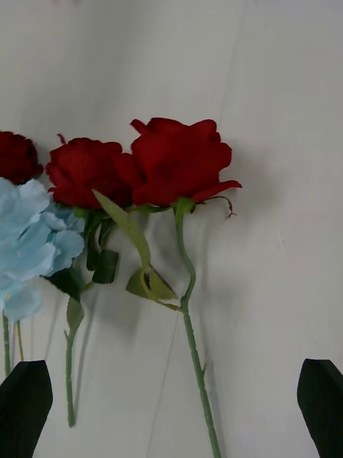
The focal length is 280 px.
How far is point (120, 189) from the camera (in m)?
0.247
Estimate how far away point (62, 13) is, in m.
0.322
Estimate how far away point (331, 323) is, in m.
0.197
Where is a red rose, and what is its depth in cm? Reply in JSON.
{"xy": [74, 172], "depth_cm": 23.5}
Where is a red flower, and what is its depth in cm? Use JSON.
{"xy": [164, 161], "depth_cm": 17.6}
